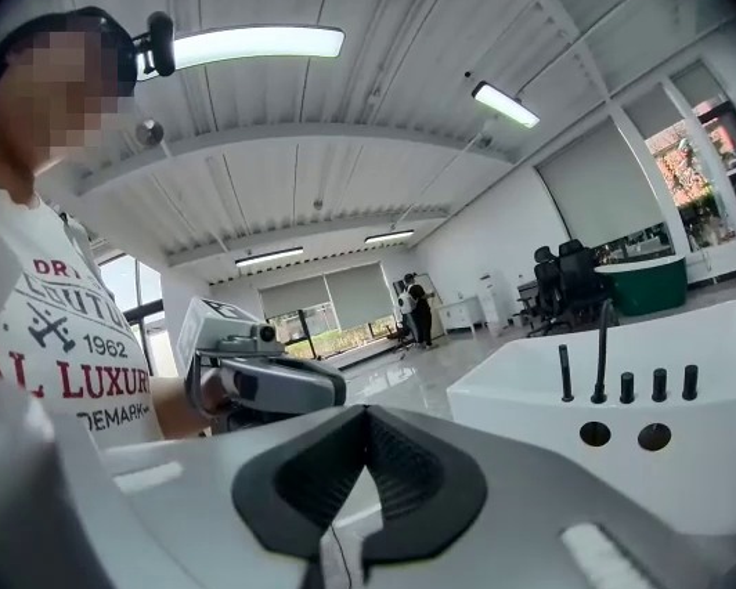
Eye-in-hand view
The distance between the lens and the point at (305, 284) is 4814 millimeters.
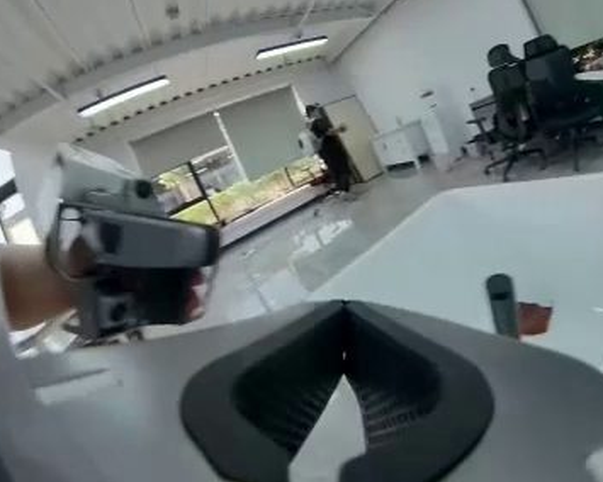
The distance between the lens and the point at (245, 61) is 3525 millimeters.
